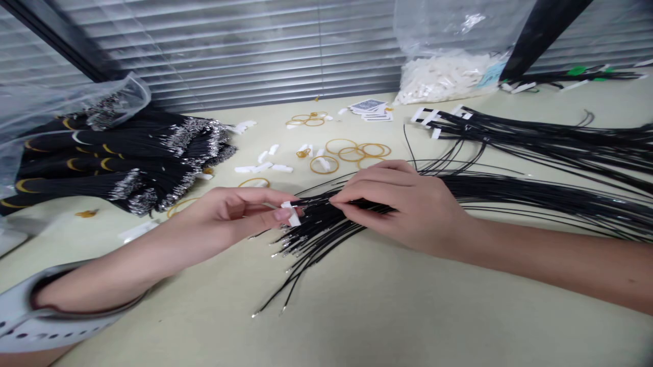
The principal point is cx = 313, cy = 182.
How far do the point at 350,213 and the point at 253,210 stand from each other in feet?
0.32

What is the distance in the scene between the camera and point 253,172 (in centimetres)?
23.5

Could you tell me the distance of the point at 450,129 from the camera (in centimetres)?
25.7

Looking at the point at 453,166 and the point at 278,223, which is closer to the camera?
the point at 278,223

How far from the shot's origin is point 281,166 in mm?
235

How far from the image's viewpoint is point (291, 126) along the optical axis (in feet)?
1.10

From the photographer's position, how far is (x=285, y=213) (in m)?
0.14

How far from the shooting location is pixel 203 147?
0.817 ft

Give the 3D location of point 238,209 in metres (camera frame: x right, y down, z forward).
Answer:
(-0.072, 0.035, 0.154)

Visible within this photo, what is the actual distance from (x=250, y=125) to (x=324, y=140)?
0.605 ft

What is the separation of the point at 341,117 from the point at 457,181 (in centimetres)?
26.6

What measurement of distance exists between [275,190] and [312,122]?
0.895ft

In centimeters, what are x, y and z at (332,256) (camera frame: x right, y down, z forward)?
(1.6, 8.6, 14.1)

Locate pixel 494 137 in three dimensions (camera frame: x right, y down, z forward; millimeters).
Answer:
(261, -86, 233)

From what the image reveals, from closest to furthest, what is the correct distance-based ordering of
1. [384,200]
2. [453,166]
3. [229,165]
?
1. [384,200]
2. [453,166]
3. [229,165]

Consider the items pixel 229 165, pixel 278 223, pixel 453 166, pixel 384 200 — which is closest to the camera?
pixel 384 200

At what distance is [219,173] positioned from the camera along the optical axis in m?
0.24

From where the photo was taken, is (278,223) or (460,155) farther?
(460,155)

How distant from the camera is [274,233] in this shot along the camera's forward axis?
161 millimetres

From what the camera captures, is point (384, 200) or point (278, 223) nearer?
point (384, 200)

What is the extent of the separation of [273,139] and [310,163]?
0.387 ft

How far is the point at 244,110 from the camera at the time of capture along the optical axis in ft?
1.41

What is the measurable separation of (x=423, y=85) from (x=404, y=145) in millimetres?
225
